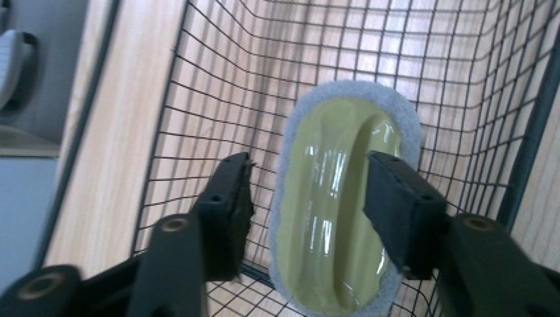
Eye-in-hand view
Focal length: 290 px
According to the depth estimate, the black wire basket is 15.5 cm from the camera.
